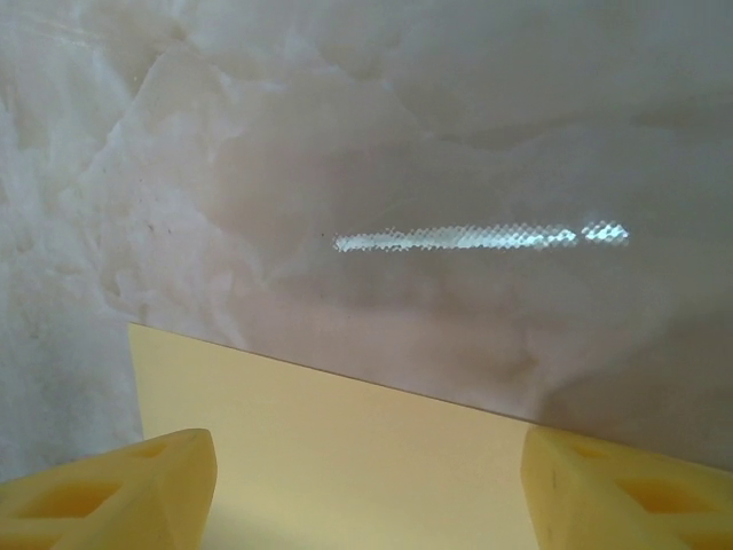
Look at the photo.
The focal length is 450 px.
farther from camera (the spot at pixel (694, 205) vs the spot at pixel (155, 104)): spot at pixel (155, 104)
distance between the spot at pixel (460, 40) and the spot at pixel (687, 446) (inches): 3
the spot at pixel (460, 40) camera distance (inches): 4
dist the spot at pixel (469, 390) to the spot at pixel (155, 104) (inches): 5
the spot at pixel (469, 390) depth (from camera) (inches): 4
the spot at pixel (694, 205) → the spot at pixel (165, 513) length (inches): 4
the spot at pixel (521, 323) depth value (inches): 4
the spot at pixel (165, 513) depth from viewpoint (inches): 3
